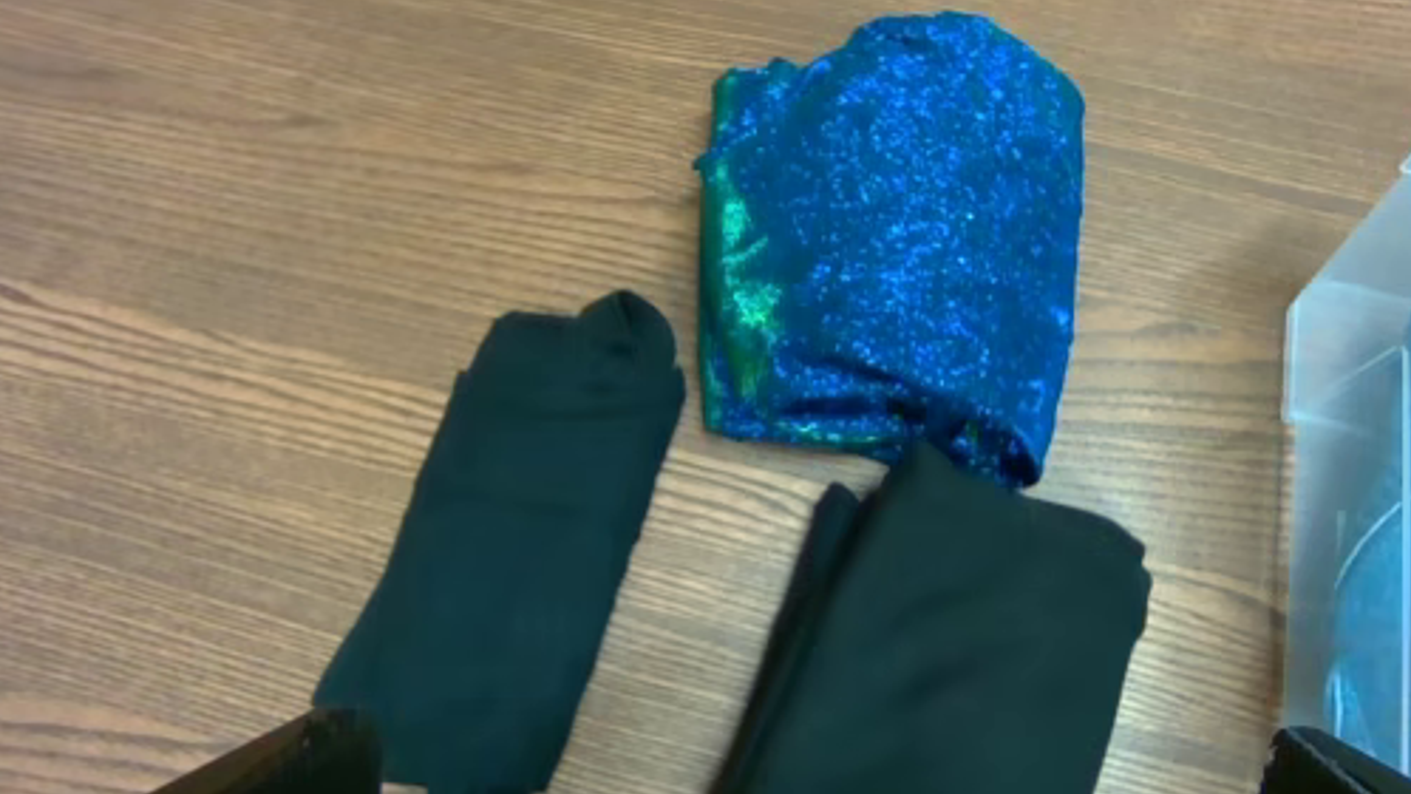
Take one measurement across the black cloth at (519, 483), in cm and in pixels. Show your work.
Physical span ≈ 18.7 cm
Edge pixels: (428, 783), (569, 319)
Span in the image = √((569 - 428)² + (783 - 319)²) = 485 px
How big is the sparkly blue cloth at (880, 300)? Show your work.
Physical span ≈ 19.9 cm
Edge pixels: (869, 455), (902, 17)
Span in the image = √((902 - 869)² + (455 - 17)²) = 439 px
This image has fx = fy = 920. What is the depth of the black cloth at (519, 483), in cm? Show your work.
Distance = focal length × physical span / span in the image = 920 × 18.7 / 485 = 35.5 cm
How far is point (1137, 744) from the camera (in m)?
0.378
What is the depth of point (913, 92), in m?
0.393
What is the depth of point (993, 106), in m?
0.402
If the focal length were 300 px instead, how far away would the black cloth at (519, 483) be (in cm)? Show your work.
Distance = focal length × physical span / span in the image = 300 × 18.7 / 485 = 11.6 cm
